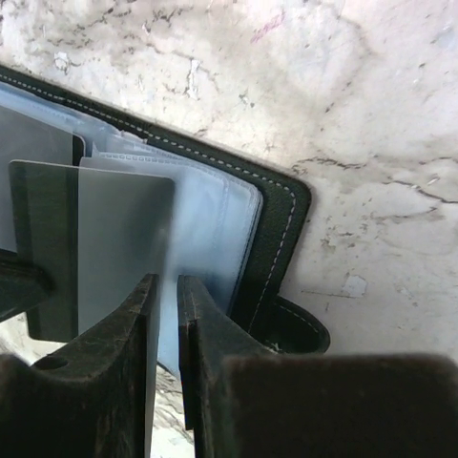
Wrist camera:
The Euclidean distance from the gripper fingertips to the black card holder seen at (278, 219) is 46 mm.
